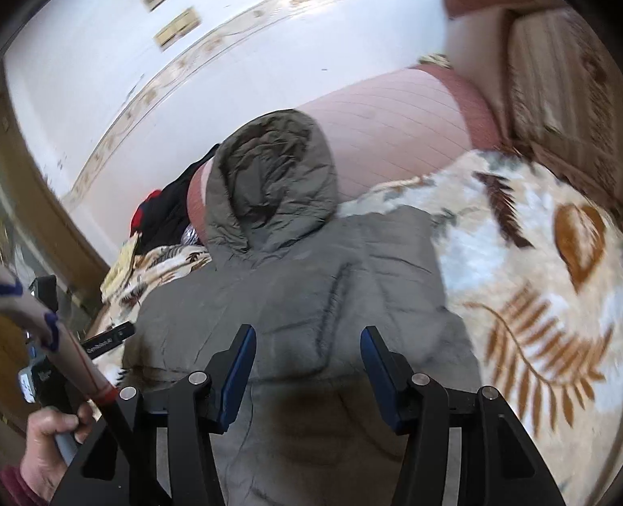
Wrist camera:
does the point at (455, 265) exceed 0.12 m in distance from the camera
Yep.

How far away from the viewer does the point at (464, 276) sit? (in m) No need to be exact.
I'd estimate 0.23 m.

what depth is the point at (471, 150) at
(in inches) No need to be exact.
The depth is 16 in.

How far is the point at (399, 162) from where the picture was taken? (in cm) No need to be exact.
The camera is 45 cm from the point at (399, 162).

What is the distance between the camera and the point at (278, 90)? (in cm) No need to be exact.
Close to 63 cm.

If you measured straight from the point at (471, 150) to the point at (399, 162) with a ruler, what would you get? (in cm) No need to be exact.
My estimate is 17 cm.

